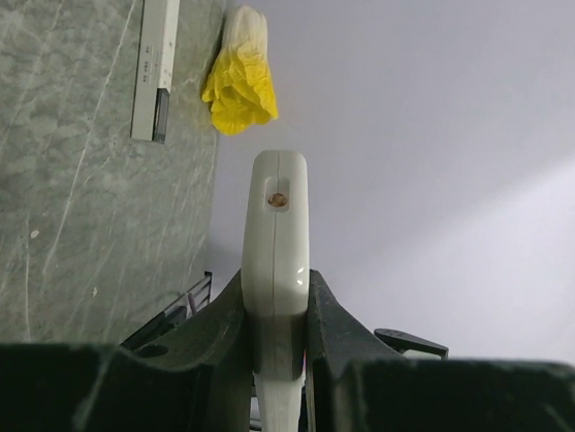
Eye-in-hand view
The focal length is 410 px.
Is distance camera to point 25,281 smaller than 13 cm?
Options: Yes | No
No
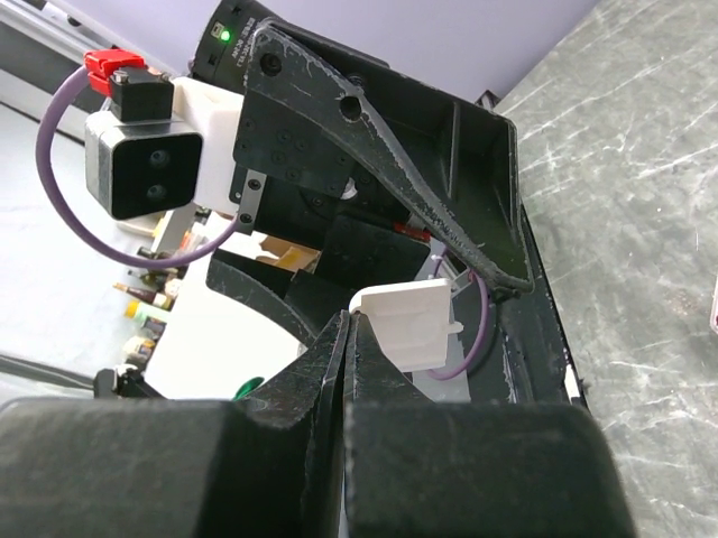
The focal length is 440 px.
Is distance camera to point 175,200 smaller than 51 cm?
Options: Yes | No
Yes
